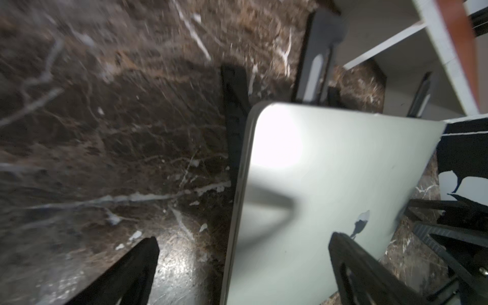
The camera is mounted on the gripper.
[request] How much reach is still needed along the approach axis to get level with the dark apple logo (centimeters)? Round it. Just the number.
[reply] 6
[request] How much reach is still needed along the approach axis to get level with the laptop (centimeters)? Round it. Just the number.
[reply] 3
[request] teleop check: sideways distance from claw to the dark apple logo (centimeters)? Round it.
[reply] 13 right
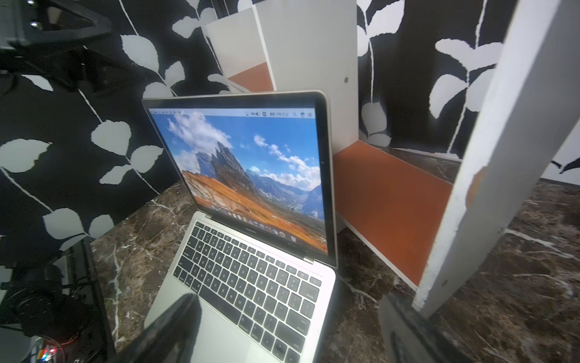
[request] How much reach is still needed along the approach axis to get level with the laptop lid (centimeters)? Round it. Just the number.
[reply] 15
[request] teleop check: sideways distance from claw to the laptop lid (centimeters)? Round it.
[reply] 5 left
